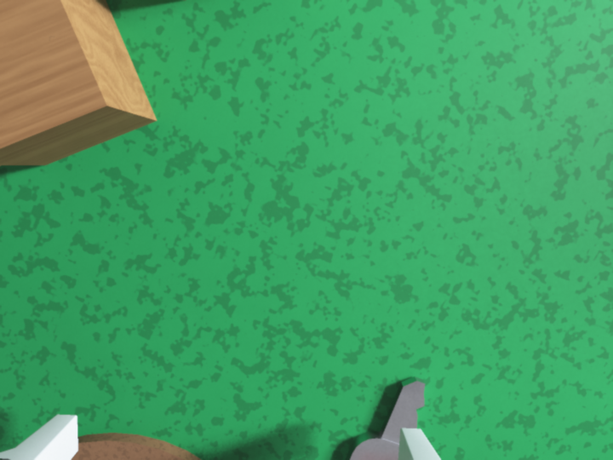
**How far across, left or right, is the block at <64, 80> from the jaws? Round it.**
Around 3 cm left.

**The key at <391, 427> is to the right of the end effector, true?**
Yes

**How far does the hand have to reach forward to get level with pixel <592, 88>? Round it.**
Pixel <592, 88> is 2 cm ahead.

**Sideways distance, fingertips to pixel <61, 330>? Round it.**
Roughly 5 cm left for pixel <61, 330>.

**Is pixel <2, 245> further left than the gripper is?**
Yes

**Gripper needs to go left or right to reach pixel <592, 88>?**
Right, as far as I can tell.

